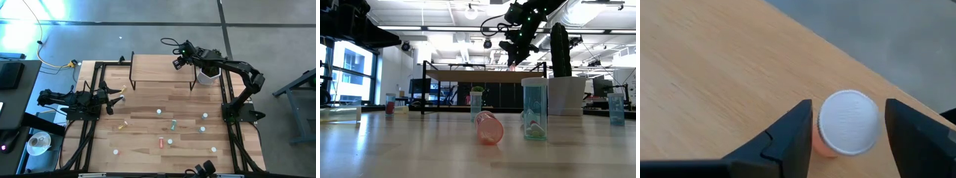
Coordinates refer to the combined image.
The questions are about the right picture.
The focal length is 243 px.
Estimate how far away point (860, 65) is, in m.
0.181
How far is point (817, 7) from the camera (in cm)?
137.3
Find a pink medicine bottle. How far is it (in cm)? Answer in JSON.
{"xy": [848, 123], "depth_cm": 9.6}
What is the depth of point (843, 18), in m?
1.371
